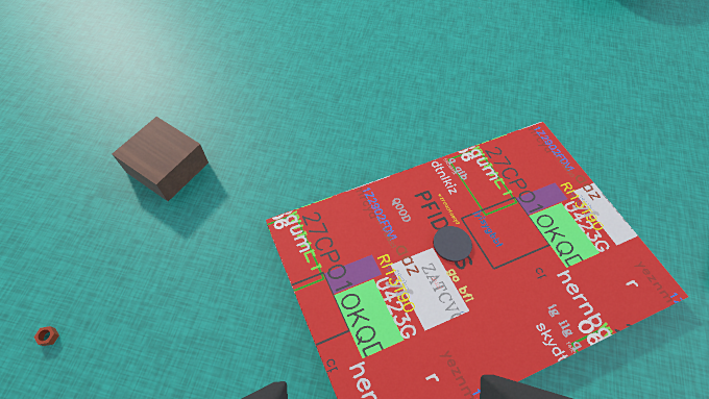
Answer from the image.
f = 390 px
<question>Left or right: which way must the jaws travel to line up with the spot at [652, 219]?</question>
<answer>I'm going with right.</answer>
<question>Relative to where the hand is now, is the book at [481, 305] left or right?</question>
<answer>Right, no doubt.</answer>
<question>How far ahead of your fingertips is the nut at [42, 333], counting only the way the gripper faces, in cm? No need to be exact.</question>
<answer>Approximately 10 cm.</answer>
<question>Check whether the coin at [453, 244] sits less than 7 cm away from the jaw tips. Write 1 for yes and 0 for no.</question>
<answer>0</answer>
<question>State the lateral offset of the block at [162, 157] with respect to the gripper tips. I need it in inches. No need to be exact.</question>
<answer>Roughly 5 in left.</answer>
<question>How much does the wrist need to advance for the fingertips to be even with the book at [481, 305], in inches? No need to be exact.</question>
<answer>About 4 in.</answer>
